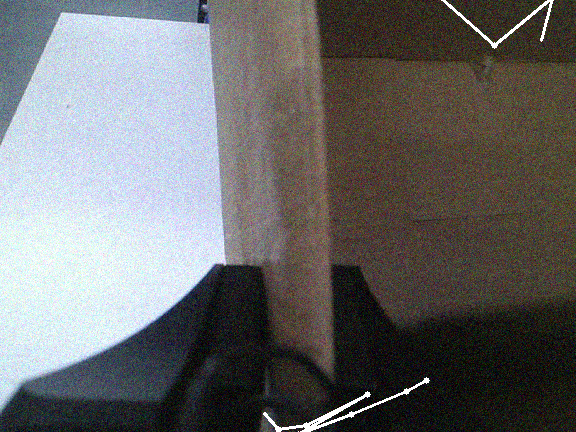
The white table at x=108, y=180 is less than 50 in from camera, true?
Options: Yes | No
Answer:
Yes
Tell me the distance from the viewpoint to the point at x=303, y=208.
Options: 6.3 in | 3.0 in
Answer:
3.0 in
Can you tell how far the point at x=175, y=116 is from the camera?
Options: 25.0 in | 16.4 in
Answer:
25.0 in
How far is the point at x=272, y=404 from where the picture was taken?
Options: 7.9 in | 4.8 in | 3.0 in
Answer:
3.0 in
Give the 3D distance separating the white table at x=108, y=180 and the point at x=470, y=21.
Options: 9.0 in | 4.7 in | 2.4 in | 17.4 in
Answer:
17.4 in
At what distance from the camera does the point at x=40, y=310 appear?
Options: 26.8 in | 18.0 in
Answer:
18.0 in
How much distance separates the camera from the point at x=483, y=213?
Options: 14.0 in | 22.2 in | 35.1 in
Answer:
14.0 in
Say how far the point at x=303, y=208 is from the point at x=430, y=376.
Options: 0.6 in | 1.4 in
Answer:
1.4 in
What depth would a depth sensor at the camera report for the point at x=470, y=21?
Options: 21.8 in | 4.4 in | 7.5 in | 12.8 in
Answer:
12.8 in
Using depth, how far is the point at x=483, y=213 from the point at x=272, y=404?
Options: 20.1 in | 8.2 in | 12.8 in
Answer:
12.8 in
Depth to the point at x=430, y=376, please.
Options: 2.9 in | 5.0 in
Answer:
2.9 in
